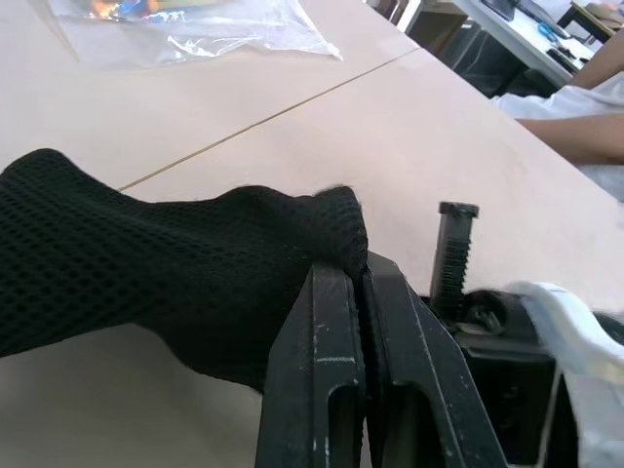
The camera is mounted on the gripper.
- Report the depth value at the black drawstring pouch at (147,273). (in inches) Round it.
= 4
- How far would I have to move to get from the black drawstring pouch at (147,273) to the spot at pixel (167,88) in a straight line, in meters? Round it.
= 0.17
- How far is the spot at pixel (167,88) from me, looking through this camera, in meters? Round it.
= 0.23
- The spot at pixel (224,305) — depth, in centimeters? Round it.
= 9
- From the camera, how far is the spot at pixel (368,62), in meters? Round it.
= 0.38
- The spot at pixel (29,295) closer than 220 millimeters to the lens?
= yes
